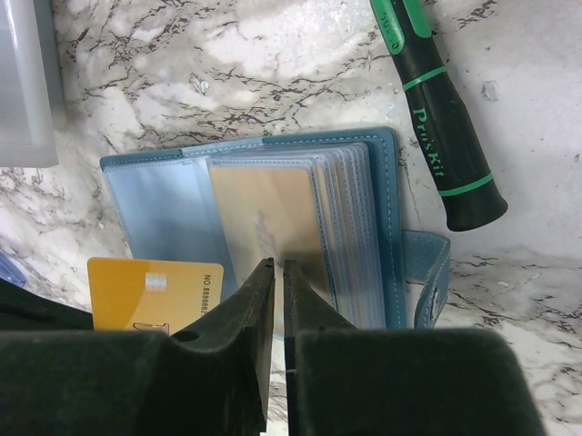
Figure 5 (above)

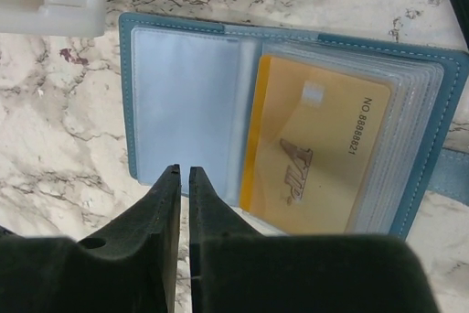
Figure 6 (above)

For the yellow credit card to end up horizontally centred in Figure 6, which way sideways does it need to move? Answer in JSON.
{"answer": "left"}
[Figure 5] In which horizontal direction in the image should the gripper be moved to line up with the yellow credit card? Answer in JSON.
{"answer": "left"}
